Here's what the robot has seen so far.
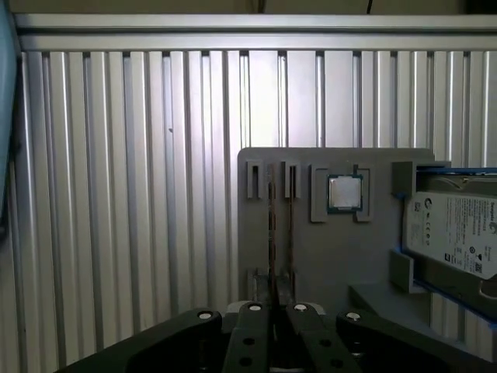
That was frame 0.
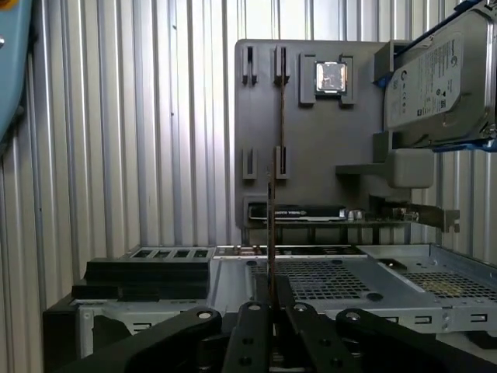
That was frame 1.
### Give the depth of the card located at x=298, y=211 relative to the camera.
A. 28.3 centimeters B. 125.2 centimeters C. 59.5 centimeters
A.

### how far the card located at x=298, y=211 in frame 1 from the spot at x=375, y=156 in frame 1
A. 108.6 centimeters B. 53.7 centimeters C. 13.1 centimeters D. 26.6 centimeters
C.

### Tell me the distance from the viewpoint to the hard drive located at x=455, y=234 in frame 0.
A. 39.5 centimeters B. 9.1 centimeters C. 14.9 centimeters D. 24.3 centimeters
D.

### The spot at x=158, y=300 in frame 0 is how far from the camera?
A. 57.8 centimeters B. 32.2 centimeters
B.

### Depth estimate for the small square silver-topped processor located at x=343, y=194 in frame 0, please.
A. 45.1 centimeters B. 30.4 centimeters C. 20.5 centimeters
B.

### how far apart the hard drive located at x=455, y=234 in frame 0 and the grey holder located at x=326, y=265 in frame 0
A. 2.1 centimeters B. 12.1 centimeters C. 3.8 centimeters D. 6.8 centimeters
B.

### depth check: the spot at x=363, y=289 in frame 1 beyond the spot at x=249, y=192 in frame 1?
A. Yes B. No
B.

